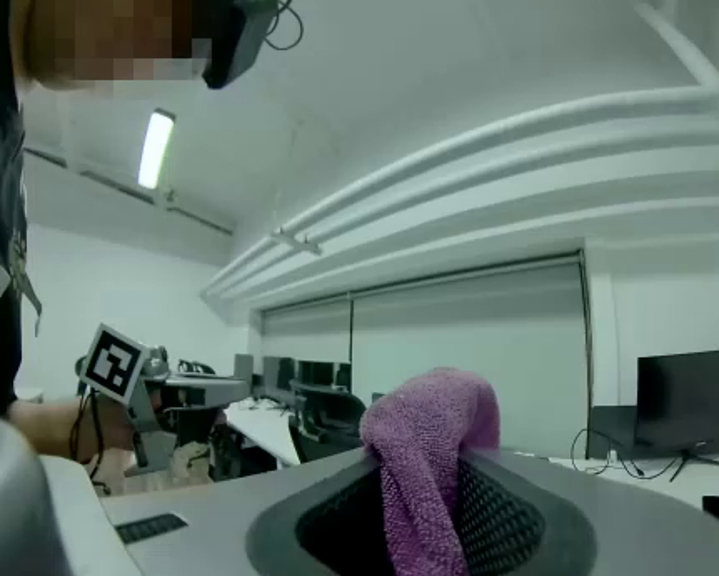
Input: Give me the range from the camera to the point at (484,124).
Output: It's about 1.33 meters away.
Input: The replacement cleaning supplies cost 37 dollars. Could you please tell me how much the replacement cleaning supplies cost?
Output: 37 dollars
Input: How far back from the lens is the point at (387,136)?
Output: I'd say 1.95 meters.
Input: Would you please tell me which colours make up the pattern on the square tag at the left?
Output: The pattern is black and white.
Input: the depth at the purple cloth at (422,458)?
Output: 0.08 meters or so.
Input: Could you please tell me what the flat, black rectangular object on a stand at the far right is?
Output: It is a computer monitor.
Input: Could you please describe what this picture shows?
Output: A purple cloth hangs over a dark, textured opening in the foreground of an office-like room with desks, monitors, ceiling pipes and a person at the left.
